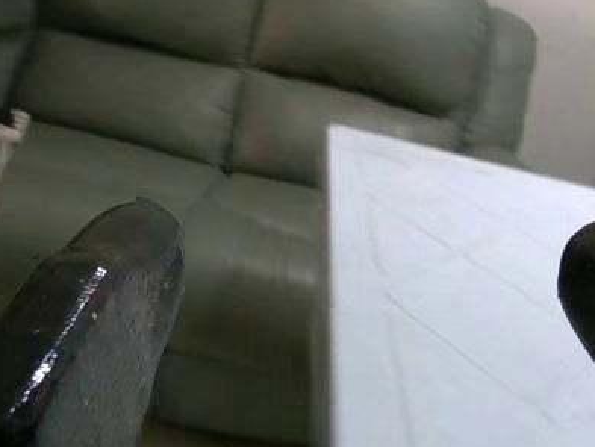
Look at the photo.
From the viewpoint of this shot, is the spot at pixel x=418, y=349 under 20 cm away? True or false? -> false
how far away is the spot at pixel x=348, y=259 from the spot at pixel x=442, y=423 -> 146 mm
